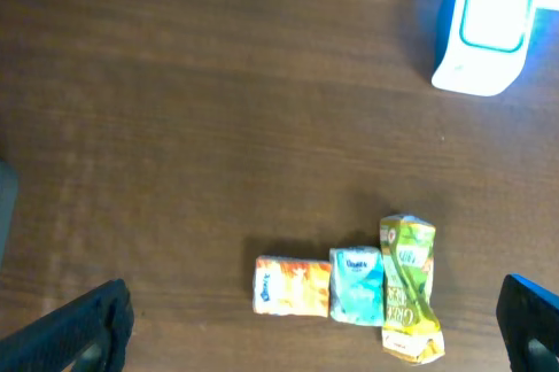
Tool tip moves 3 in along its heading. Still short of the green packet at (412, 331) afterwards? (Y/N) Y
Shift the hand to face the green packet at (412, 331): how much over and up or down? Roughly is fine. Right by 3 in, down by 9 in
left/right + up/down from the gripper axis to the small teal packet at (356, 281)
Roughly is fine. Right by 1 in, down by 8 in
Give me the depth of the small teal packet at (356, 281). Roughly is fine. 14 in
